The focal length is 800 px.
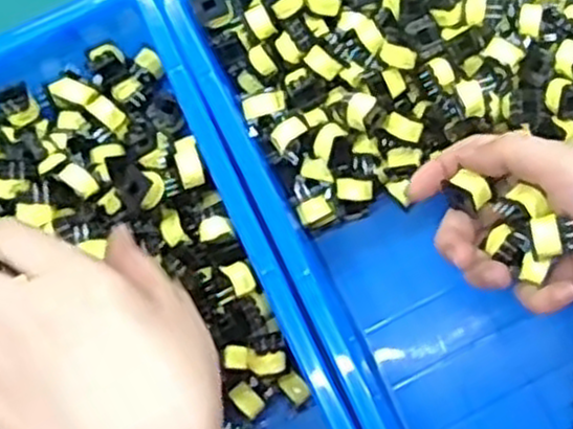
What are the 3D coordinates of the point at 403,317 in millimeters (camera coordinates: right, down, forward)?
(67, 58, 451)

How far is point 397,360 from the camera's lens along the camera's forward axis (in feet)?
1.466

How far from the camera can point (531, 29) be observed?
40.8cm

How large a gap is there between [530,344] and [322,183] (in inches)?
5.82

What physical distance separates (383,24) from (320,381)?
20.0 cm

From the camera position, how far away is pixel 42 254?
34.6cm

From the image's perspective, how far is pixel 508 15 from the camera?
1.393 ft

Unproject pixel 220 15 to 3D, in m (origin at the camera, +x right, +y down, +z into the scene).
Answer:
(-0.035, -0.111, 0.451)

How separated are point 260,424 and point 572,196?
22.3 centimetres

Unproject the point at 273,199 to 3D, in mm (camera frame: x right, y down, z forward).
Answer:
(-5, -8, 416)

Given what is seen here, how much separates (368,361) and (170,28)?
0.211m

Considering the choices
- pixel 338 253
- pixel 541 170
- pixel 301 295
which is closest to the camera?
pixel 541 170

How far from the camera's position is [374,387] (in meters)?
0.441

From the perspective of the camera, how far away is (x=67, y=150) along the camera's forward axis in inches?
18.44

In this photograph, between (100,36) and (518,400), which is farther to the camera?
(100,36)

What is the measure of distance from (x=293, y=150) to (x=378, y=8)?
0.099 meters

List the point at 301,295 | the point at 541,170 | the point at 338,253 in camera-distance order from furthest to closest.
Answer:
the point at 338,253 → the point at 301,295 → the point at 541,170

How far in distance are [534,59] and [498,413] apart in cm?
19.7

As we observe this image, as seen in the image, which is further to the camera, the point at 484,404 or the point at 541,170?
the point at 484,404

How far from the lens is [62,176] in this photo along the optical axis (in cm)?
42.7

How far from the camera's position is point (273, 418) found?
0.454 meters

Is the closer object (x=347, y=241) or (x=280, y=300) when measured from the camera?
(x=280, y=300)

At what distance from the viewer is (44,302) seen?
0.328 meters
